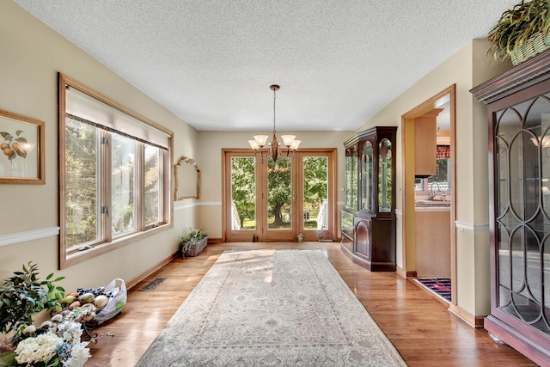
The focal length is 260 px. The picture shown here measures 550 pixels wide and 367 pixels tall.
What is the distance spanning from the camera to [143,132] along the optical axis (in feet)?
11.9

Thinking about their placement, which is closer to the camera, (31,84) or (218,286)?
(31,84)

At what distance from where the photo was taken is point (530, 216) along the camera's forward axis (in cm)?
186

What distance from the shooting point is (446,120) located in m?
4.87

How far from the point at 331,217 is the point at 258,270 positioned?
2695mm

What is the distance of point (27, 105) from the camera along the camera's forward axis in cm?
193

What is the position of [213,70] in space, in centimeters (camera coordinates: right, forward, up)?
(-67, 284, 124)

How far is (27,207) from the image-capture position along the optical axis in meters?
1.93

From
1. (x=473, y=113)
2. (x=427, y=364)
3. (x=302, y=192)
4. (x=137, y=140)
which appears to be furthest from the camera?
(x=302, y=192)

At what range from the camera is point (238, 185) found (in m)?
6.05

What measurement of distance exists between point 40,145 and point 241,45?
1.82 m

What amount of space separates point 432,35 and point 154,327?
352cm

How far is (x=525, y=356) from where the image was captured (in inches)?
74.4

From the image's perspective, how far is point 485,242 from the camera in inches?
91.9

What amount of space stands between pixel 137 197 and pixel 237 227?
2.77m

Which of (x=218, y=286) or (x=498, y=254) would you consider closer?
(x=498, y=254)

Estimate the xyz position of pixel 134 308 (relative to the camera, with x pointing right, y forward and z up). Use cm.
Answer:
(-144, 267, -129)

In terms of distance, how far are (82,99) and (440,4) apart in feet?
10.2

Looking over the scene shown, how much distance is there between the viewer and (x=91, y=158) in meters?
2.76

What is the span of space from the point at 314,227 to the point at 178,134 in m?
3.56

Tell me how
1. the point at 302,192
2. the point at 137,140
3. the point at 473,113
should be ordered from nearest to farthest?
the point at 473,113 < the point at 137,140 < the point at 302,192

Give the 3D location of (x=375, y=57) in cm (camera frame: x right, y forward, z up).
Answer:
(99, 257, 125)

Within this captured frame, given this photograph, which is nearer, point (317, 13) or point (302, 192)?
point (317, 13)
